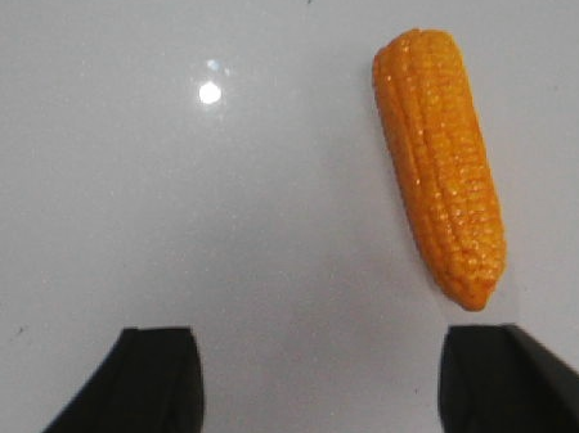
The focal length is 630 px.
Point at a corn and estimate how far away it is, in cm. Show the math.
Location: (418, 75)
Endpoints: (407, 32), (477, 310)
Size in pixels = √((477 − 407)² + (310 − 32)²) = 287 px
True size ≈ 13.4 cm
Depth = focal length × true size / size in pixels = 630 × 13.4 / 287 = 29.4 cm
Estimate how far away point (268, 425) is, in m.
0.284
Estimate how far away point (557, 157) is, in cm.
32.0
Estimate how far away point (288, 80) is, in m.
0.345
